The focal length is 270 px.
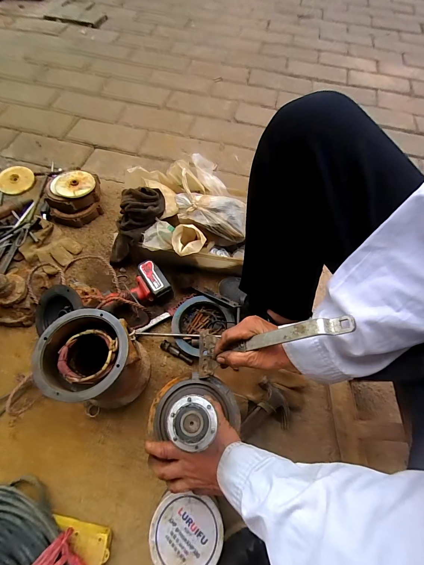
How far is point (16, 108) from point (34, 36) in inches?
28.75

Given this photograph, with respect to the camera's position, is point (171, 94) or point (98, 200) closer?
point (98, 200)

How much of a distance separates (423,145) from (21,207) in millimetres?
1458

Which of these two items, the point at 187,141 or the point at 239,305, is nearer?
the point at 239,305

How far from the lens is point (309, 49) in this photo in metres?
1.31

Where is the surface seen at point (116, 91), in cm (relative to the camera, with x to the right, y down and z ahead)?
(-42.1, -84.2, 118.3)

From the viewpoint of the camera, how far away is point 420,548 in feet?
0.64

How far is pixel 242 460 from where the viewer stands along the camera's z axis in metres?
0.33

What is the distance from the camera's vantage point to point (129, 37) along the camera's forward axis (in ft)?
4.59

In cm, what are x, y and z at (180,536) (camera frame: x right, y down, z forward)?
(-5.1, 40.8, 43.0)

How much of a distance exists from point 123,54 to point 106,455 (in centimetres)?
175.5

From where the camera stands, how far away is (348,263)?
1.081ft

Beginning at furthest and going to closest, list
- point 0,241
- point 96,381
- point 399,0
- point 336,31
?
point 399,0
point 336,31
point 0,241
point 96,381

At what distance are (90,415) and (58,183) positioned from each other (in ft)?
2.06

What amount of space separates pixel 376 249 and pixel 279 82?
1.28m

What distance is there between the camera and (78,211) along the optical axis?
77.5 centimetres

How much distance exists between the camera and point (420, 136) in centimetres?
105.2

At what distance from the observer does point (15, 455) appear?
0.54 m

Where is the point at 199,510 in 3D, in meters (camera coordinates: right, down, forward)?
(-0.020, 0.380, 0.446)

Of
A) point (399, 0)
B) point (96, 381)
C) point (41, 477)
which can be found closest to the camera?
point (96, 381)

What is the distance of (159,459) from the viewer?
1.261ft

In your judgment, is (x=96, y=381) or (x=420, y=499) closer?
(x=420, y=499)

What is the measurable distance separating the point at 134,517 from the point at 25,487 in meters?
0.21
